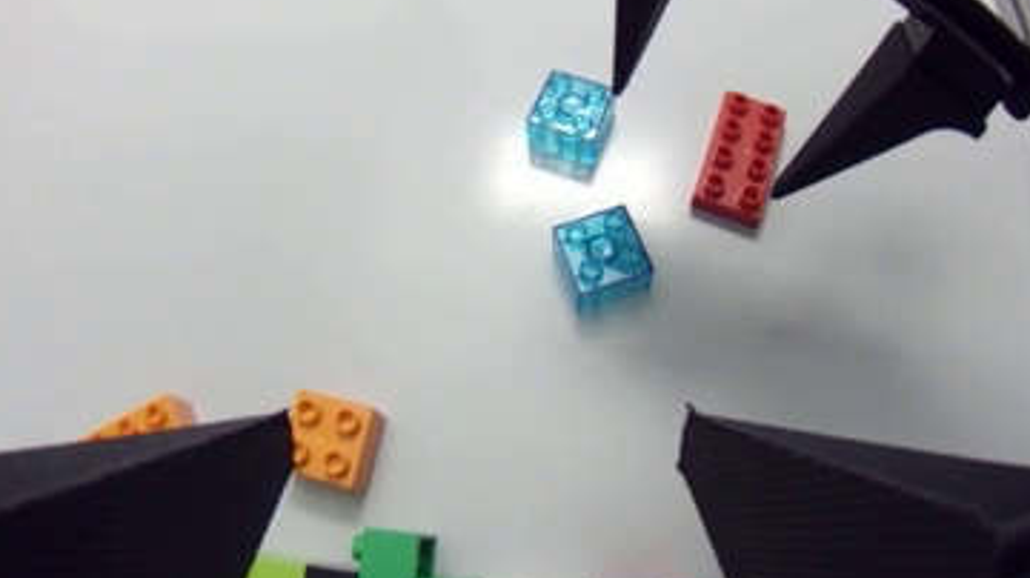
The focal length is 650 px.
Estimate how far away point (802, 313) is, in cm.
24.4
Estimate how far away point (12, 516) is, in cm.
4.4
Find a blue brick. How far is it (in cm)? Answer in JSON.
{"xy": [605, 264], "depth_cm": 24.4}
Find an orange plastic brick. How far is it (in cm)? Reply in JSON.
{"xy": [336, 424], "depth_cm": 22.5}
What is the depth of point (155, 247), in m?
0.295
